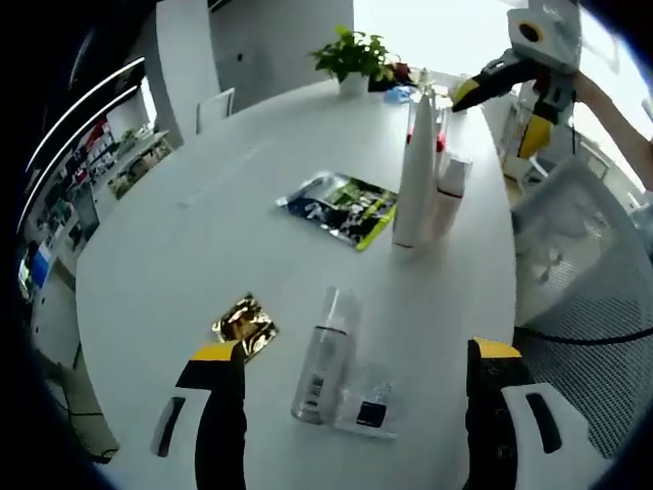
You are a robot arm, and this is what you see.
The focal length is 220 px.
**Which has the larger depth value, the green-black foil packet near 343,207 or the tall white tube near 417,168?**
green-black foil packet

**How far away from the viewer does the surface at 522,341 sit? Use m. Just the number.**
0.173

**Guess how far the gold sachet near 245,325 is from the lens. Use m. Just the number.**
0.201

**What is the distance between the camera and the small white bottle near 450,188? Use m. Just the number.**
0.185

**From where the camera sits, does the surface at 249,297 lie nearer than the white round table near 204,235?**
Yep.

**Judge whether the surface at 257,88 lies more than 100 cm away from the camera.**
Yep.

